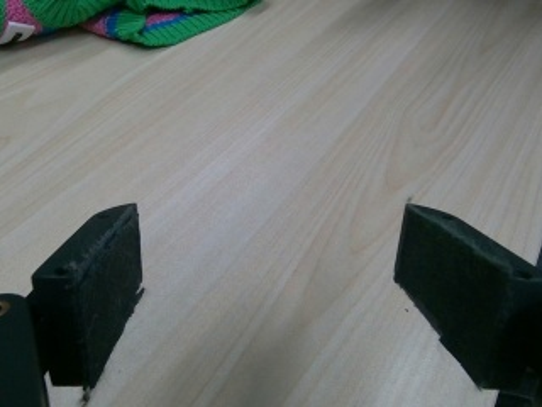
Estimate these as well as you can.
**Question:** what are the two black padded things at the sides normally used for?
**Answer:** they're gripper fingers, used for grabbing and holding objects.

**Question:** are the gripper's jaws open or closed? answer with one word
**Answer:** open

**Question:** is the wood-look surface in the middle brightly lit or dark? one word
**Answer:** bright

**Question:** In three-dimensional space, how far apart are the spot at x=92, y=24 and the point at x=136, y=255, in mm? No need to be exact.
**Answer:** 201

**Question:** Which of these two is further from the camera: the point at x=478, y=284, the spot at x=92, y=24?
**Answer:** spot at x=92, y=24

